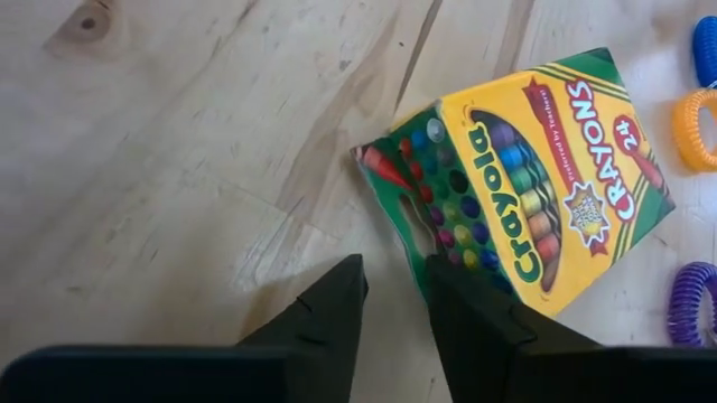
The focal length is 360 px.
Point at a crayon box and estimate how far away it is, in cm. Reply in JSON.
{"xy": [519, 163], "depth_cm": 9.5}
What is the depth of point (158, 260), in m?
0.072
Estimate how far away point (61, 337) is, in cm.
6.5
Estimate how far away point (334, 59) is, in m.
0.102
